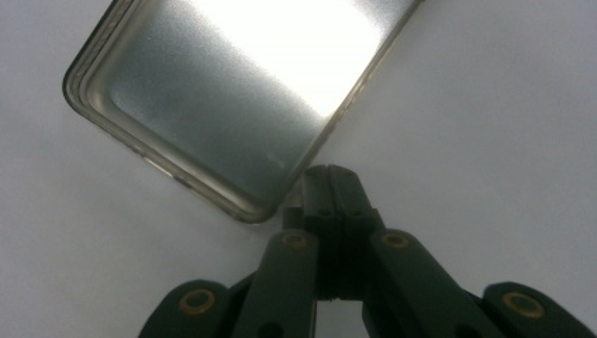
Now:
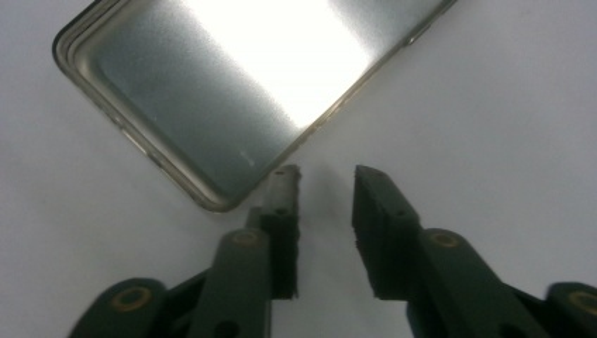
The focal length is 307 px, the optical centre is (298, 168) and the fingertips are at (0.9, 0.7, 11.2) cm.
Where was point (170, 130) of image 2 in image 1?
[192, 148]
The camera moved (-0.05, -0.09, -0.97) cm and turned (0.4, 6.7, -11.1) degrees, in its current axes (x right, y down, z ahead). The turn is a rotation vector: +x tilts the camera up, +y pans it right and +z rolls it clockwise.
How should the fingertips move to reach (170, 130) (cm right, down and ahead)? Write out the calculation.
In image 1: (192, 148)
Lens distortion: small
With the camera's turn undone = (192, 148) rotated by (-0.4, -6.7, 11.1) degrees = (156, 125)
Disparity in x = 156 - 170 = -14 px
Pixels from centre = 156 - 298 = -142 px
Depth = (focal length × move right - pixels from centre × move ahead) / disparity = (307 × (-0.05) - (-142) × (-0.97)) / (-14) = (-15.35 - 137.74) / (-14) = -153.09 / (-14) = 10.9 cm
Right of the camera = (x - centre x) × depth / focal length = (170 - 298) × 10.9 / 307 = -4.5 cm
Down from the camera = (y - centre y) × depth / focal length = (130 - 168) × 10.9 / 307 = -1.3 cm
Offset = (right, down, depth) - fingertips = (-4.5, -1.3, 10.9) - (0.9, 0.7, 11.2) = (-5.4, -2.0, -0.3) cm
Between the fingers? no
